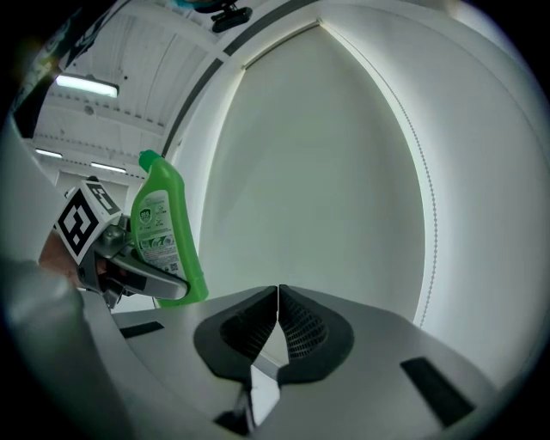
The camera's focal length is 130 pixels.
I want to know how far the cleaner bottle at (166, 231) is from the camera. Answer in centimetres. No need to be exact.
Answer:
14 centimetres
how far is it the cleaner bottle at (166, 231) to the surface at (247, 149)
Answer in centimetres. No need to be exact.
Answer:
45 centimetres
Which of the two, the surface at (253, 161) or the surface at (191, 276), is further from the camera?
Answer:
the surface at (253, 161)
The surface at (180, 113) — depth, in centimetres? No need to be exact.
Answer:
140 centimetres
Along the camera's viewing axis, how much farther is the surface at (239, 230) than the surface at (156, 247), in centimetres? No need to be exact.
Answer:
30 centimetres
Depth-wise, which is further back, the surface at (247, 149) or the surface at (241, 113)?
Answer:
the surface at (241, 113)
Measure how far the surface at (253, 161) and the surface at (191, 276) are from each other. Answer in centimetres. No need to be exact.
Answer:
41 centimetres
